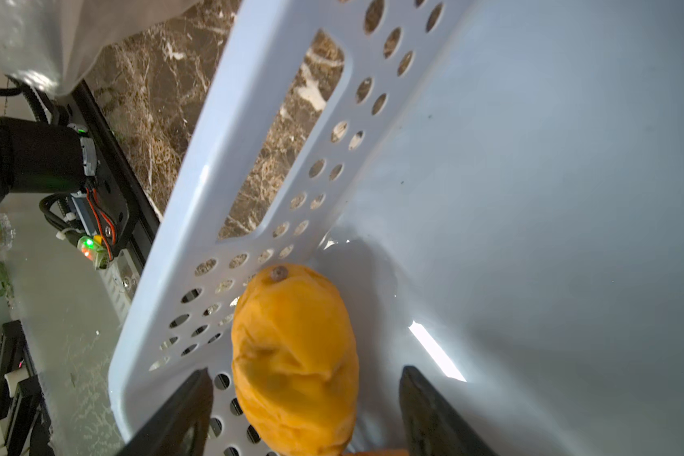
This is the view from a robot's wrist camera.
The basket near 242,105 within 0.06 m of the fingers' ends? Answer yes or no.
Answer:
No
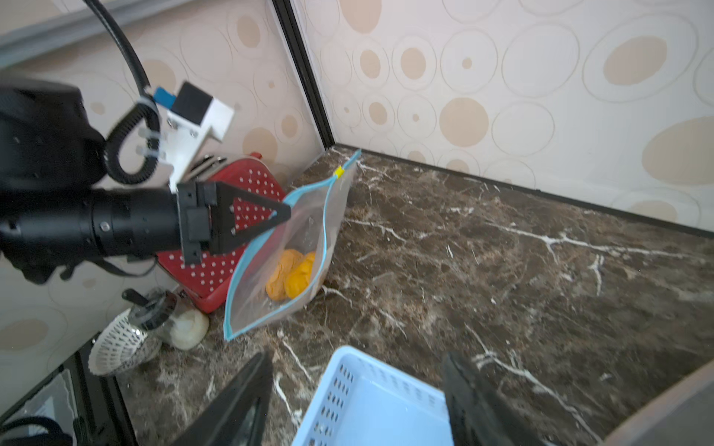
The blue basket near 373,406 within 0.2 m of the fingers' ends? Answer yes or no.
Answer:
No
